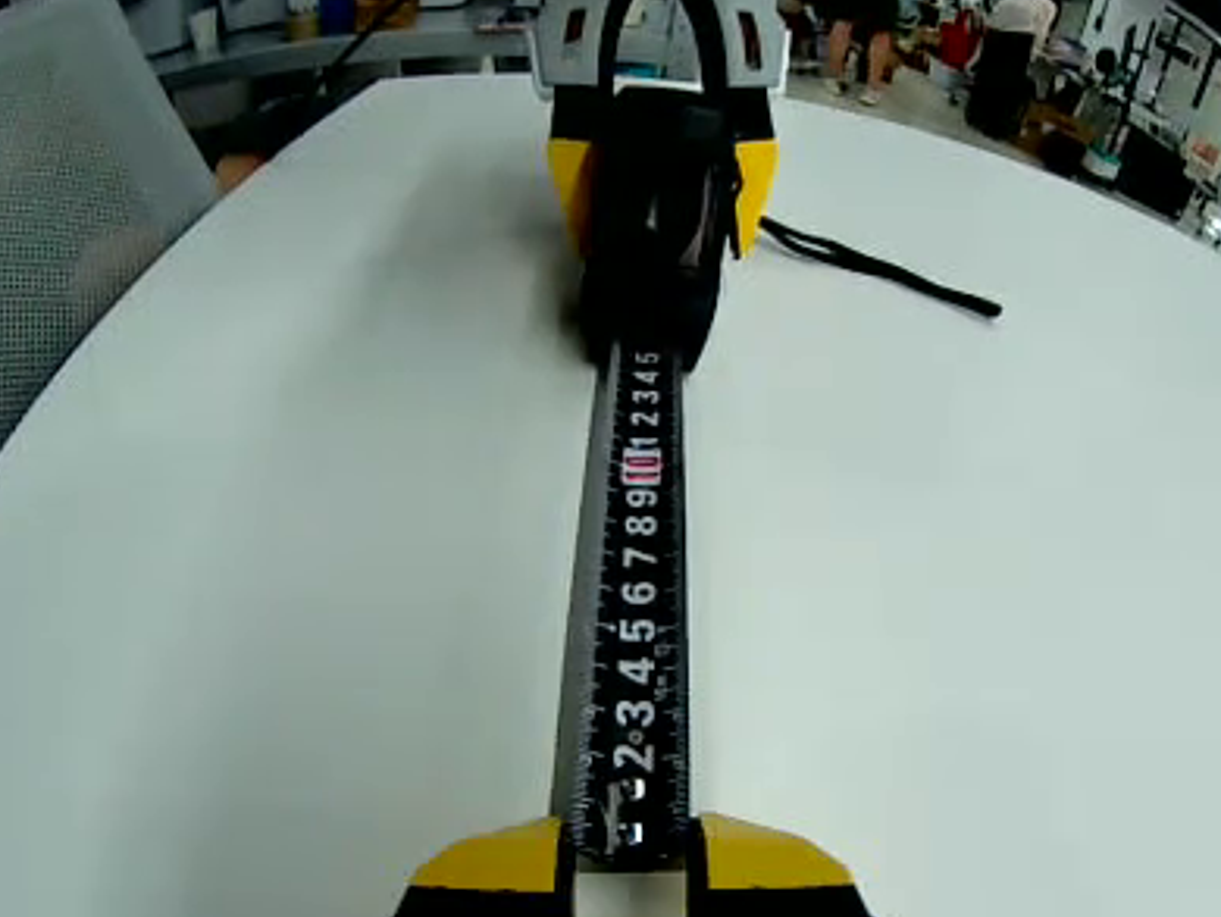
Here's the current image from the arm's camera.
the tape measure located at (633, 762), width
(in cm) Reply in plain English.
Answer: Looks like 2.6 cm.
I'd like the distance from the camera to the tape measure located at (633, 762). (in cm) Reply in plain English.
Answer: 13.2 cm from the camera.
